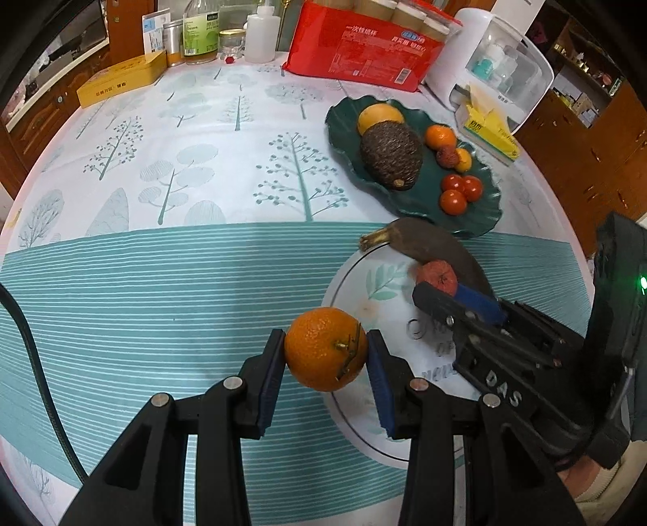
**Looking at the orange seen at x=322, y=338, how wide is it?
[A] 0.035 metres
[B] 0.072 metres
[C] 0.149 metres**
[A] 0.035 metres

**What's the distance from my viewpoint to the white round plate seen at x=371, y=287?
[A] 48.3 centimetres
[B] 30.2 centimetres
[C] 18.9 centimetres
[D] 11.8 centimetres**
[C] 18.9 centimetres

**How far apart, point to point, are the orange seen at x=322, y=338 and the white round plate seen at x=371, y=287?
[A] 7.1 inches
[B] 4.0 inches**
[B] 4.0 inches

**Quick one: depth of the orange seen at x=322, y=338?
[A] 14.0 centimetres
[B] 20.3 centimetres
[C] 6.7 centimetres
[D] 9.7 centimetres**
[D] 9.7 centimetres

